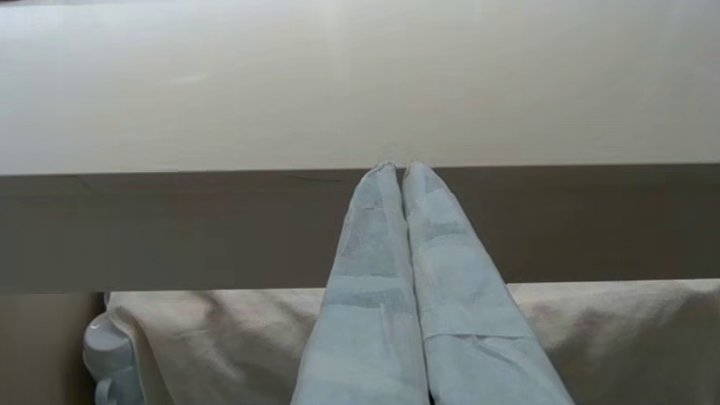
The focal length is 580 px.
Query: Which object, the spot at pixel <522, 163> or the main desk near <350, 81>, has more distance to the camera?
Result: The main desk near <350, 81>, it's more distant.
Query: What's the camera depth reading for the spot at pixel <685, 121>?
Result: Close to 32.6 centimeters.
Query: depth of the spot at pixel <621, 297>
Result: Maybe 60.5 centimeters.
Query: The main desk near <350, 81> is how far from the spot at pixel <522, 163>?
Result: roughly 12.1 centimeters
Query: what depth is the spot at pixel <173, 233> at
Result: Maybe 32.4 centimeters.
